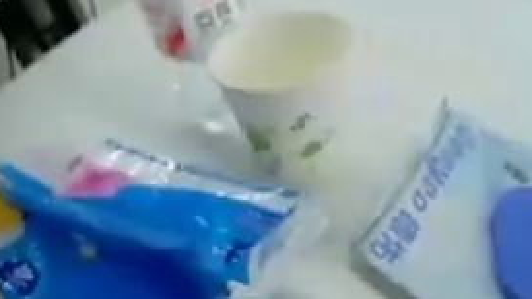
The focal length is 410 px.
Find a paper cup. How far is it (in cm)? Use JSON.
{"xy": [278, 66], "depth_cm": 18.6}
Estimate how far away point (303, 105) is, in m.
0.183
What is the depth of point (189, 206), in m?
0.151
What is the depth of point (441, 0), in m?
0.331
